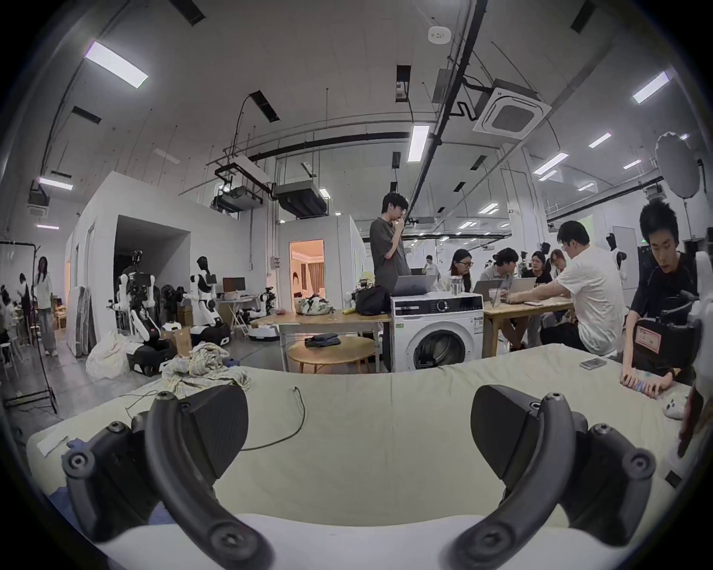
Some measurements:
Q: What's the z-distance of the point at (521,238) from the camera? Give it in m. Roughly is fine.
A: 5.0
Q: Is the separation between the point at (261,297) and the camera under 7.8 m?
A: yes
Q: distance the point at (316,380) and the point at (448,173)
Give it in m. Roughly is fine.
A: 8.5
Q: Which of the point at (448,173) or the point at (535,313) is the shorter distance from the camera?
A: point at (535,313)
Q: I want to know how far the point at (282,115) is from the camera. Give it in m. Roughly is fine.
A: 3.9
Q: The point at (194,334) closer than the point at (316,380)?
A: no
